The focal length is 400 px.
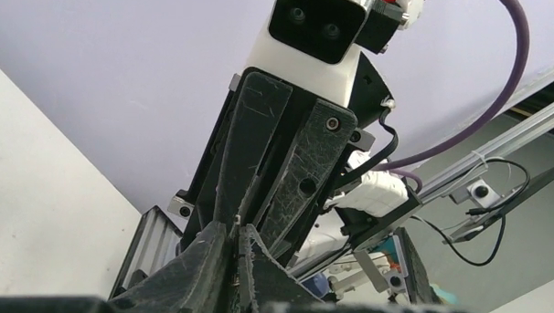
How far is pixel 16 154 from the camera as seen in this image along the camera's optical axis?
1.764ft

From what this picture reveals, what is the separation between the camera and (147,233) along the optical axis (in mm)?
726

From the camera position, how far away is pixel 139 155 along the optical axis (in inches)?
30.04

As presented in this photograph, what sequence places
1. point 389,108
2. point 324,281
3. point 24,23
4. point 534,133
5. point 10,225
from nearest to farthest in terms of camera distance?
point 389,108 < point 10,225 < point 24,23 < point 534,133 < point 324,281

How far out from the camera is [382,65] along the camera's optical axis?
828 millimetres

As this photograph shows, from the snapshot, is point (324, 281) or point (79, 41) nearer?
point (79, 41)

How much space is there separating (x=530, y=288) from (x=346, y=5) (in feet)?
9.523

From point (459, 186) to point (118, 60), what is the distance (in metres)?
0.697

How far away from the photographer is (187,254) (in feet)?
0.341

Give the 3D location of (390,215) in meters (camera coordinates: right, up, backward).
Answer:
(0.154, -0.081, -0.546)

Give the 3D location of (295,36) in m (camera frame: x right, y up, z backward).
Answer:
(0.009, 0.060, -0.204)

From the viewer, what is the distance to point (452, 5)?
2.628 ft

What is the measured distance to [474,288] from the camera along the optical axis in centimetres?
269.3

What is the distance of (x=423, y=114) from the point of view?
2.871 ft

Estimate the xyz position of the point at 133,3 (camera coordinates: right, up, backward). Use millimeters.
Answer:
(-245, 261, -674)

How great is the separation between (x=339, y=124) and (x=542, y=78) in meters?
0.896

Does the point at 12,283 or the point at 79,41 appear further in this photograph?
the point at 79,41

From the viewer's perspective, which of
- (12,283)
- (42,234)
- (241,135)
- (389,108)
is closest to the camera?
(241,135)

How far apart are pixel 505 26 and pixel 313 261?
0.608 m

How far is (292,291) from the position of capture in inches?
3.18

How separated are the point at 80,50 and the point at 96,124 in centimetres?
13.4

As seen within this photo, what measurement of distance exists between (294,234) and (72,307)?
18.2 centimetres

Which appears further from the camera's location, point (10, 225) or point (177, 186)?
point (177, 186)
